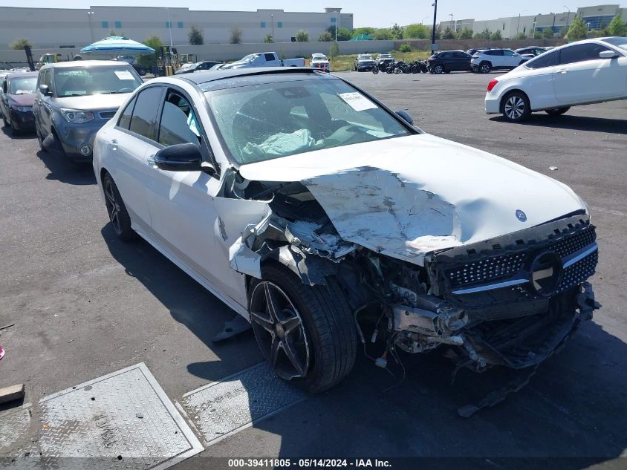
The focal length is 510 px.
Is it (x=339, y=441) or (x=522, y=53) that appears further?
(x=522, y=53)

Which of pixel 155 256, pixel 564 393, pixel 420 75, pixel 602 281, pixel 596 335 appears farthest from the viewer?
pixel 420 75

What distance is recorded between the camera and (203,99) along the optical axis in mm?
3839

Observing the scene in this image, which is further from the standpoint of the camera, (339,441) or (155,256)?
(155,256)

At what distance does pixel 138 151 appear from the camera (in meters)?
4.65

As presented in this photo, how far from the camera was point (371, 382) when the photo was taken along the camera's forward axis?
324 cm

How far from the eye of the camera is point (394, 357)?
317cm

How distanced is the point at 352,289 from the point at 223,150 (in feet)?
4.41

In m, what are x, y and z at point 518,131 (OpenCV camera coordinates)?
(4.45, -2.24, 11.10)

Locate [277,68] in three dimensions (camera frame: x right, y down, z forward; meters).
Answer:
(-0.33, -1.50, 4.62)

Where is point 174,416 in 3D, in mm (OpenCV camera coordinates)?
(-822, 1074, 3023)

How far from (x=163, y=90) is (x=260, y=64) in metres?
29.8

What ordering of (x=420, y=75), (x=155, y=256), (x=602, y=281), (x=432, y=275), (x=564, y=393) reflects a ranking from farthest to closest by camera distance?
(x=420, y=75) → (x=155, y=256) → (x=602, y=281) → (x=564, y=393) → (x=432, y=275)

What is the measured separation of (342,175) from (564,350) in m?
1.98

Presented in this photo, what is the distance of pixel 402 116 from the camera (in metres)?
4.71

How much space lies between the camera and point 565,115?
13021mm

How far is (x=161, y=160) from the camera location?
3.52 m

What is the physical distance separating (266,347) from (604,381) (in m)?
2.11

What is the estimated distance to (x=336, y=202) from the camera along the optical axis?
2.81 m

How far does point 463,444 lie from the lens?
2702mm

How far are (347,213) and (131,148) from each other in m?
2.86

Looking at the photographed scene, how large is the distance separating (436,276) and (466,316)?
264 mm

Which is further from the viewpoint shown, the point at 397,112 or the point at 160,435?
the point at 397,112
